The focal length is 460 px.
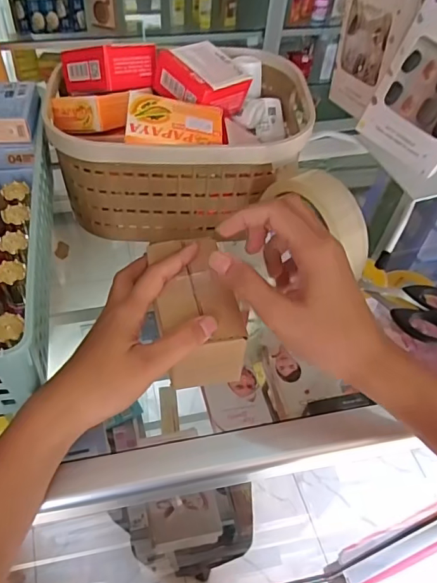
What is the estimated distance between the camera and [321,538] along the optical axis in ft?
3.987

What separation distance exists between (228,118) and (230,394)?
0.305m

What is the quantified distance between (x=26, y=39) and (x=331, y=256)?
167.6 centimetres

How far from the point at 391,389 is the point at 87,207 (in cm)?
28.0

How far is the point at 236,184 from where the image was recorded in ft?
1.283

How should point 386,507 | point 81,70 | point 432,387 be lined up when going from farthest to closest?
point 386,507 → point 81,70 → point 432,387

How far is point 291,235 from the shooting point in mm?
290

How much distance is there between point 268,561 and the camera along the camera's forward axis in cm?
110.2

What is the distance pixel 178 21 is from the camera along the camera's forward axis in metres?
1.637

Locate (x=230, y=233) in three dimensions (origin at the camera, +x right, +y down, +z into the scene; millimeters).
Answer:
(6, -35, 321)

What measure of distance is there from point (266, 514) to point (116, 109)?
1.164m

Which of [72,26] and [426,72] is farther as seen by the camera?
[72,26]

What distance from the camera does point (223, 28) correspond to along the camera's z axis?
168.9 cm

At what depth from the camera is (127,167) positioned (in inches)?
14.55

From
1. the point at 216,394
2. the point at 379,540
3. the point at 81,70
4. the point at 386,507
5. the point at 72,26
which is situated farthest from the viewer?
the point at 72,26

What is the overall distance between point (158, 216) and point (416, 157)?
20.2cm

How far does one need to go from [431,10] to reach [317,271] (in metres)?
0.181

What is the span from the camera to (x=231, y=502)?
81.3cm

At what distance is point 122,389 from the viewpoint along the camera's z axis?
0.892 feet

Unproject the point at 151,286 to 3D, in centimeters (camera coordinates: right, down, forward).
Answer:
(-4.7, -0.1, 31.4)

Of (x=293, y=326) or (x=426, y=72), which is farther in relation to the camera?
(x=426, y=72)

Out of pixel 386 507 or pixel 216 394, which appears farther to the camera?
pixel 386 507

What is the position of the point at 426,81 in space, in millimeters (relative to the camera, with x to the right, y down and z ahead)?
(137, -136, 353)
